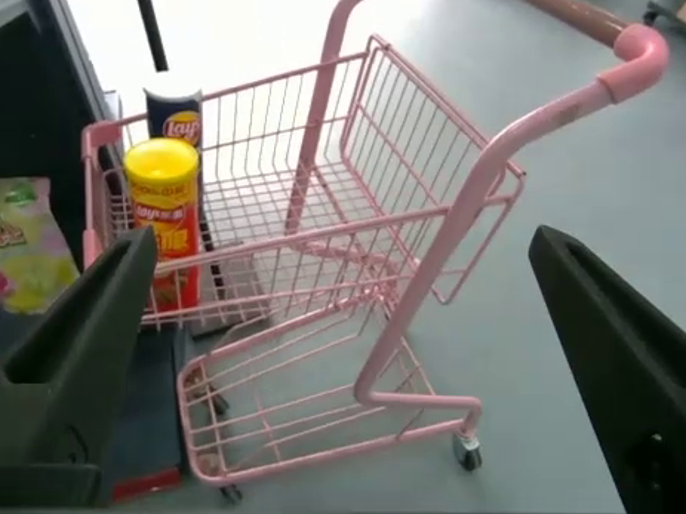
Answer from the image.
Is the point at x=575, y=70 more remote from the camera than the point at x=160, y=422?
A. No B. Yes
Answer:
B. Yes
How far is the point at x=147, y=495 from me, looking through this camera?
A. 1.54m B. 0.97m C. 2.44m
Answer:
B. 0.97m
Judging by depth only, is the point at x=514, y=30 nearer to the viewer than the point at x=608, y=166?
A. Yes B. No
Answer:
B. No
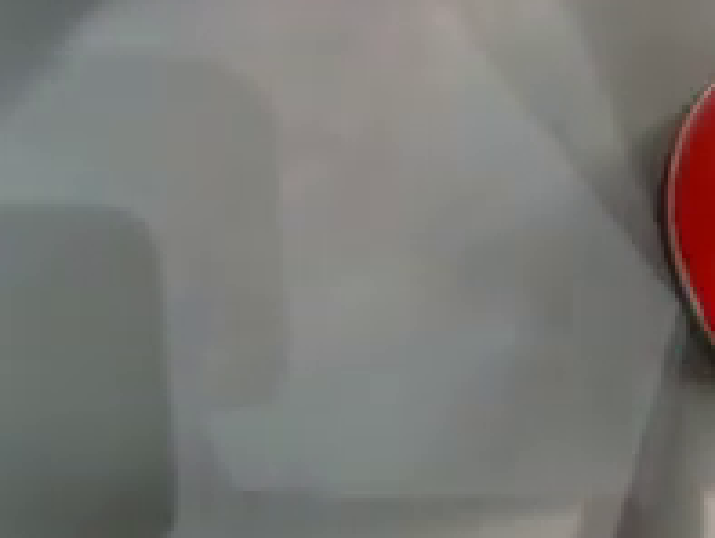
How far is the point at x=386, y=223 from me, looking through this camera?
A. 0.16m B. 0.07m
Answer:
A. 0.16m
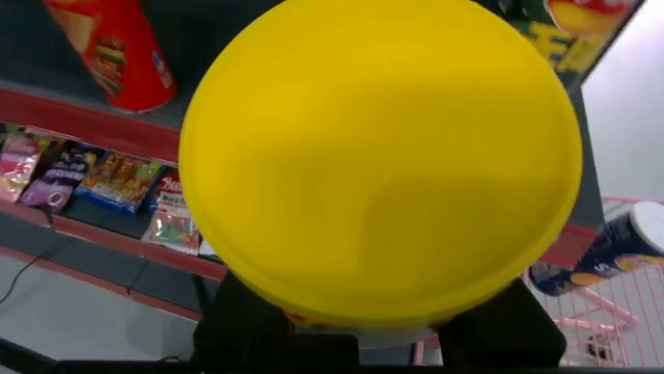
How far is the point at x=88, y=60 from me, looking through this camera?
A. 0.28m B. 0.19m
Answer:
A. 0.28m
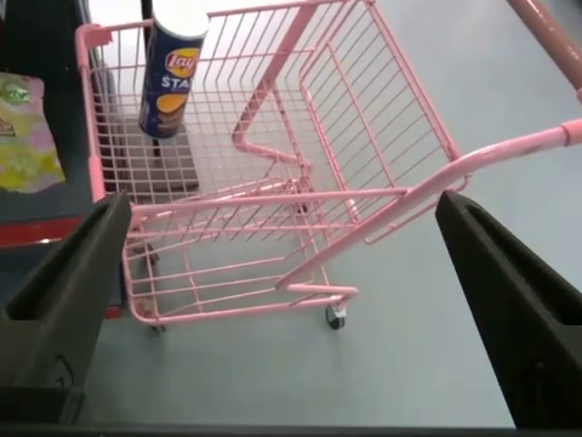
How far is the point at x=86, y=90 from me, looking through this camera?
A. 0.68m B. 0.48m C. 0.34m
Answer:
B. 0.48m
